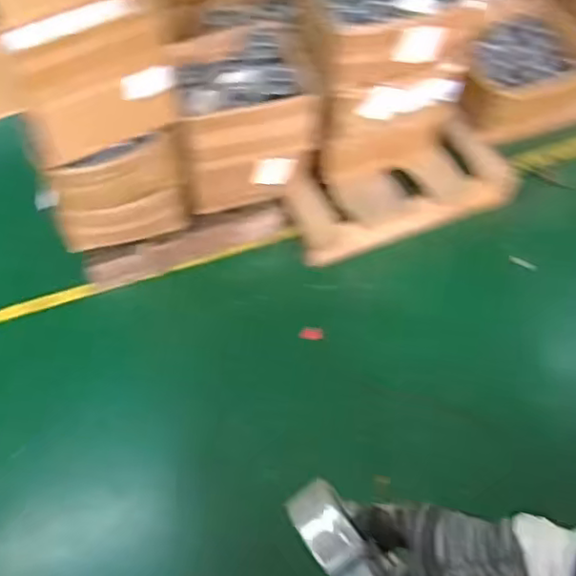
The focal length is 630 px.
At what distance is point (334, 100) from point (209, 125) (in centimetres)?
29.4

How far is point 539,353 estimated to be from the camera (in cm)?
232.7

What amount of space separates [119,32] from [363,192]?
81.7 centimetres

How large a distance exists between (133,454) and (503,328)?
1.48 meters

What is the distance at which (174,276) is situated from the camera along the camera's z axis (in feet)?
5.63

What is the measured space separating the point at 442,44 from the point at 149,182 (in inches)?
29.90

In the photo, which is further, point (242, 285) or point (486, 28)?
point (486, 28)

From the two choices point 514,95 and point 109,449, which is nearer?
point 109,449

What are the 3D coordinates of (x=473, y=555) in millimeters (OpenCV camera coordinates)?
(119, 175, 450)

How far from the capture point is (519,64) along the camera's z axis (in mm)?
1866

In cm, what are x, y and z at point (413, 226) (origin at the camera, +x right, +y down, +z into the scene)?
(33.8, -17.5, 178.3)

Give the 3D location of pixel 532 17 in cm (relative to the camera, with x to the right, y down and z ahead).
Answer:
(67.1, -75.5, 177.7)

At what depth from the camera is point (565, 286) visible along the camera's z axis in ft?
7.47

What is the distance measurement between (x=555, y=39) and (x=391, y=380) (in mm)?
1441

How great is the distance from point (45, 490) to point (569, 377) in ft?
5.54

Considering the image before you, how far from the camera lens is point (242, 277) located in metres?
1.70

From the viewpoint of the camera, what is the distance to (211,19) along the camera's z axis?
1781 mm

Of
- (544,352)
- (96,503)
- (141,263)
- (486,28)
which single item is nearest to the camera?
(96,503)

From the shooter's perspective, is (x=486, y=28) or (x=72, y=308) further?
(x=486, y=28)

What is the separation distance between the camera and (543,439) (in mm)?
2281

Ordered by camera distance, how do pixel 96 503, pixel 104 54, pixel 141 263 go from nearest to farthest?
pixel 104 54 < pixel 96 503 < pixel 141 263

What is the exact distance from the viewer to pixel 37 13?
1.29m

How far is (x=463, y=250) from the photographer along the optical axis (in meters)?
2.51
